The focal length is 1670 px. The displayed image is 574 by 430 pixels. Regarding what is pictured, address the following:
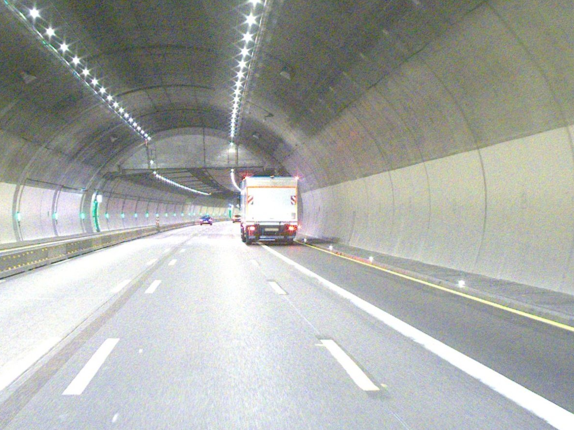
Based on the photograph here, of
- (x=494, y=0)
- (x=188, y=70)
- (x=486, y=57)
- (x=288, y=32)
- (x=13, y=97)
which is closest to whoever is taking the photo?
(x=494, y=0)

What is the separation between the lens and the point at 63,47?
57080mm

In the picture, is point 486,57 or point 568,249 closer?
point 568,249

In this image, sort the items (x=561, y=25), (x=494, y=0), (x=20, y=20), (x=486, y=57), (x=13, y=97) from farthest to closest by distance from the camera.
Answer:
(x=13, y=97) > (x=20, y=20) > (x=486, y=57) > (x=494, y=0) > (x=561, y=25)

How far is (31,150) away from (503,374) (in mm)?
64122

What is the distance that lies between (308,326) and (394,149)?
122ft

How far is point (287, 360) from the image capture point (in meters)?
17.7

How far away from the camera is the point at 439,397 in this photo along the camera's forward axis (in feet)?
46.5

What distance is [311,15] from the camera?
47.3m

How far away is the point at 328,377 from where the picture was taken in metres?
15.8

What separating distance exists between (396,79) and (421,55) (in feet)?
21.8

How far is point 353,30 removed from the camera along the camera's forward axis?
150ft

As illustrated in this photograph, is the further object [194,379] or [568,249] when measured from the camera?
[568,249]

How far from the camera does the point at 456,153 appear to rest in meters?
45.7

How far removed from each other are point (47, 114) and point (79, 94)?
5.85ft

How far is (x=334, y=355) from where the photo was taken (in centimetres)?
1838

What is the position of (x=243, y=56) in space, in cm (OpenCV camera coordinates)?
(-172, -630, 6664)

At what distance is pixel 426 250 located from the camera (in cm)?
5232

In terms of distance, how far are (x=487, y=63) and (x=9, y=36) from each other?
65.3 ft

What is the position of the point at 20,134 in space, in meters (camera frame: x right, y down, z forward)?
(-11.53, -3.48, 71.90)

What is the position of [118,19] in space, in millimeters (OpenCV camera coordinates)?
(-5546, -6422, 54842)

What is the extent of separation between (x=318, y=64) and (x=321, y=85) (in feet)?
16.6

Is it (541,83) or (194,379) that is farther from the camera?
(541,83)
